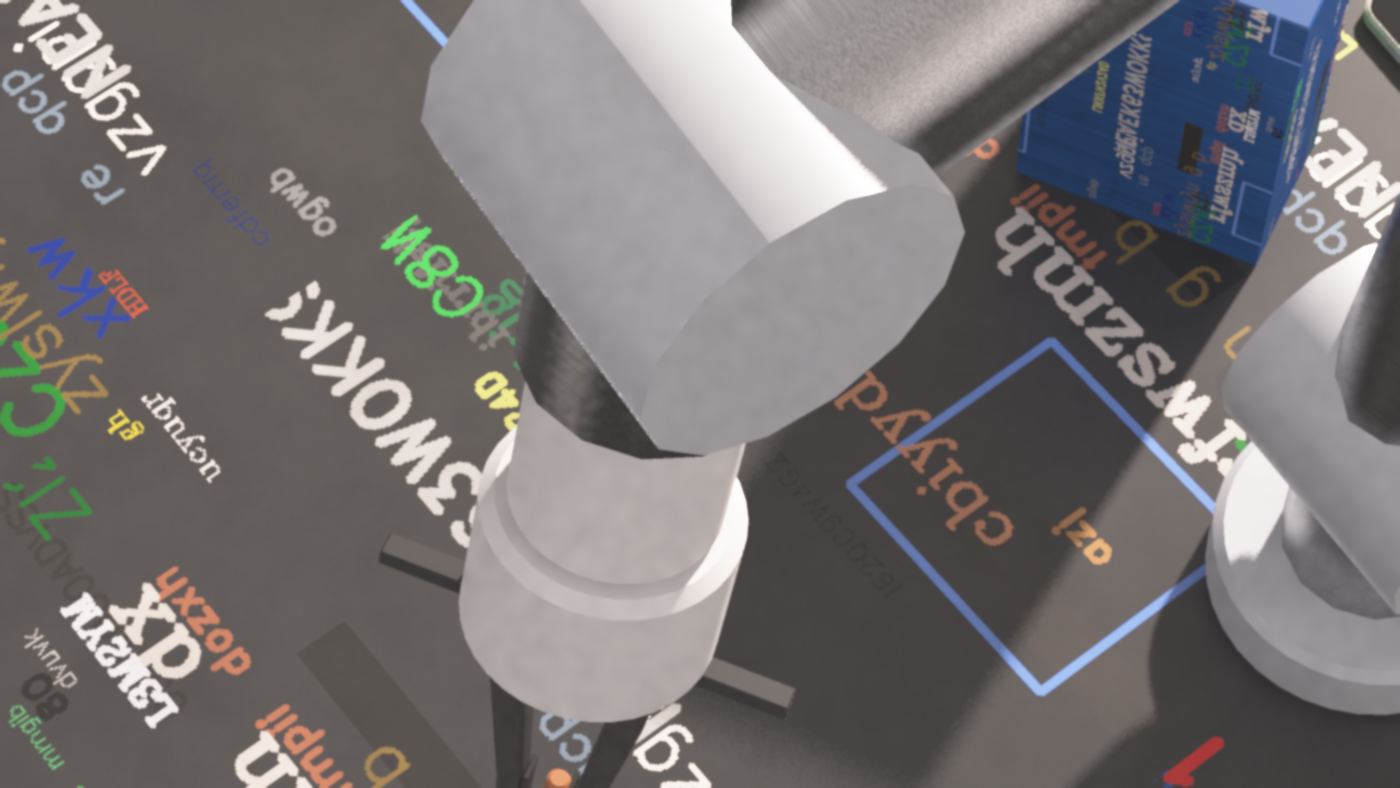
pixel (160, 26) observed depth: 1.60 metres
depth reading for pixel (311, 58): 1.59 metres
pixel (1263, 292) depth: 1.52 metres
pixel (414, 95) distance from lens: 1.58 metres
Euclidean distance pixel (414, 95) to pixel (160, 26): 0.12 metres
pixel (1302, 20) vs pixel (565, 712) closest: pixel (565, 712)
